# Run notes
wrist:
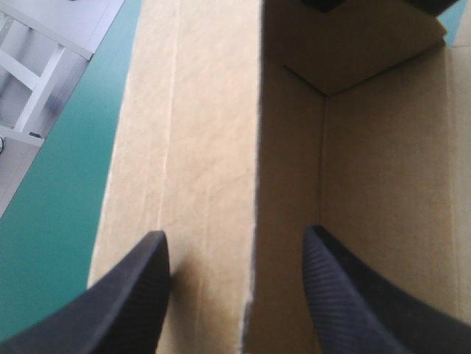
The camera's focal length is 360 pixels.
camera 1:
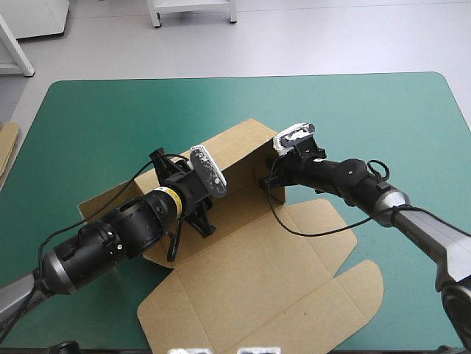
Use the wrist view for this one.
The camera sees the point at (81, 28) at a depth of 193.8 cm.
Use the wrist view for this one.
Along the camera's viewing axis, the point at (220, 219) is 11.1 cm out.
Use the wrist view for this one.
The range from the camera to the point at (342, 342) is 8.4 cm.
